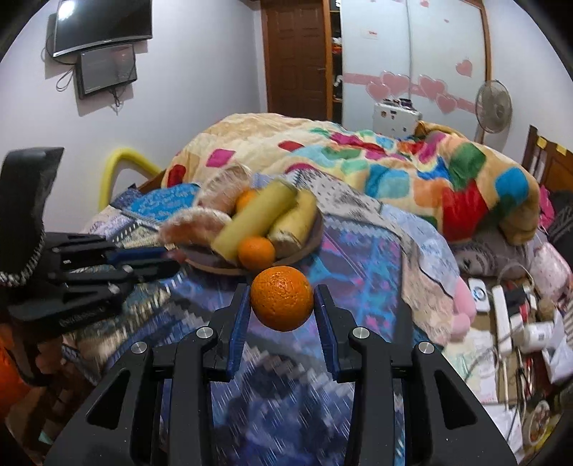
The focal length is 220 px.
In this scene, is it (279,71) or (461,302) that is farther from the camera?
(279,71)

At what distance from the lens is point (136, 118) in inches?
41.72

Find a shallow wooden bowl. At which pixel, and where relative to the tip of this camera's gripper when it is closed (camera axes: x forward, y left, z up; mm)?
(307, 247), offset (103, -28, 27)

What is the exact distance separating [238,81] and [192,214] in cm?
242.6

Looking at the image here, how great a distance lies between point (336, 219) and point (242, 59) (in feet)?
8.414

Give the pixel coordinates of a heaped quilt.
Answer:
(394, 168)

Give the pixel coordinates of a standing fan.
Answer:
(494, 107)

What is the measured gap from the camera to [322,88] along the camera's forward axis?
2.090 m

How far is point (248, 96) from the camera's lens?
2.219 m

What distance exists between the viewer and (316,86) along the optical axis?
6.900ft

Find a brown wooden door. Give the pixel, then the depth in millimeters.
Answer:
(297, 57), 1955 millimeters

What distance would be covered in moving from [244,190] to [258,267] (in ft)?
0.392

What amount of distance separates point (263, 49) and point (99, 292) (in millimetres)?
3020

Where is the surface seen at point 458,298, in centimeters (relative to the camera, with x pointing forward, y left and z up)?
(33.9, -37.3, -12.7)

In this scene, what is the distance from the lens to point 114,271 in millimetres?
118

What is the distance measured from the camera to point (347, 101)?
1659mm

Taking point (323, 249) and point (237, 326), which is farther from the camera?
point (323, 249)

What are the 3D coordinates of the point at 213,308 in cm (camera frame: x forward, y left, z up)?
(19.8, 6.4, -6.8)

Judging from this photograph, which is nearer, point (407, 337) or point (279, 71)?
point (407, 337)

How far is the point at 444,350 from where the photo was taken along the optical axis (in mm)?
277

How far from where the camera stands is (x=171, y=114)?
132.9 centimetres
